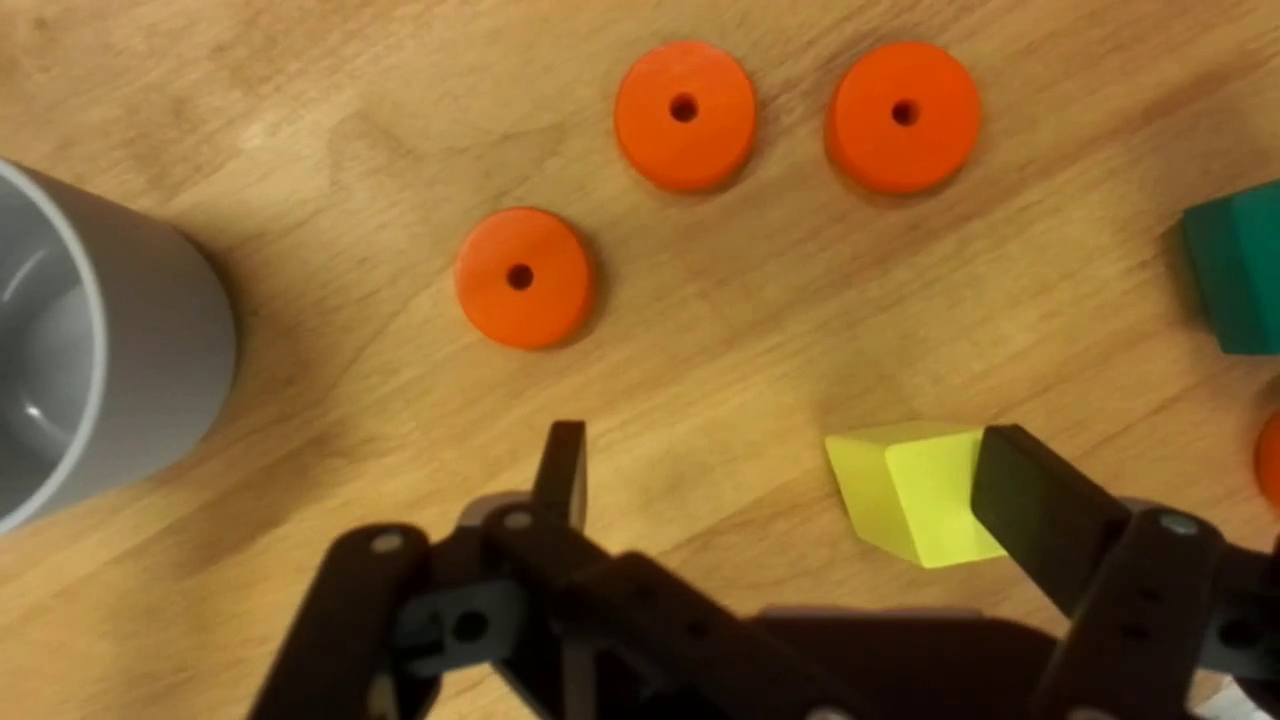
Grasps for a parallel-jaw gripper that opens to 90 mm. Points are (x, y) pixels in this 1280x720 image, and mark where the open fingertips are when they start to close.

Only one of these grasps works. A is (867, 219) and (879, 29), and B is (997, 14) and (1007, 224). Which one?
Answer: A

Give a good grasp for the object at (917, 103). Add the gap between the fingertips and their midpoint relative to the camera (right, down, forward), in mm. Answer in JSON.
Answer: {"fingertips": [[816, 46], [980, 206]], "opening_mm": 60, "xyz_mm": [66, -62, 191]}

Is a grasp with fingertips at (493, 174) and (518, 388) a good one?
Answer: Yes

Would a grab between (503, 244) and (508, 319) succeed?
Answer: No

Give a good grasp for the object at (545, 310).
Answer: [[492, 382], [568, 180]]

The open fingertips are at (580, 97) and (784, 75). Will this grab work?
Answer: Yes

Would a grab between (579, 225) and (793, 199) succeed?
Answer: No

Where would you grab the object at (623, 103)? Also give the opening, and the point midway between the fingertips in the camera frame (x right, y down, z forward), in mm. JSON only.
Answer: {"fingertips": [[578, 127], [794, 121]], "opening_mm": 57, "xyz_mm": [11, -63, 194]}

